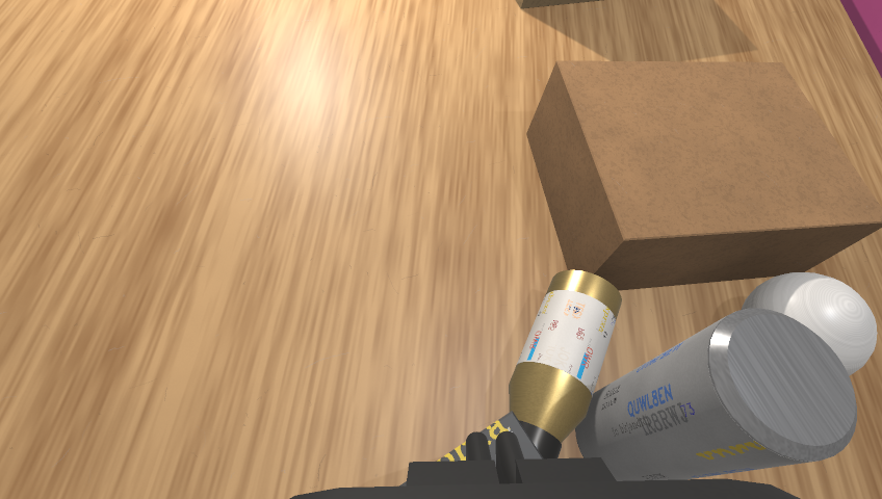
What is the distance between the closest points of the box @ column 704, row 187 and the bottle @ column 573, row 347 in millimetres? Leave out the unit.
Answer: 8
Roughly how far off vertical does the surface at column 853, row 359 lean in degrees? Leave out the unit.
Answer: 38
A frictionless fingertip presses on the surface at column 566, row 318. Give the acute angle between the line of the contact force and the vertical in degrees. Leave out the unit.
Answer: 25
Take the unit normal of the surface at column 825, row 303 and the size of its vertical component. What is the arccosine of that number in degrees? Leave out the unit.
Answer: 23
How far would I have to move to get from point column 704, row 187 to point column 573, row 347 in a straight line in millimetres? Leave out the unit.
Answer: 126
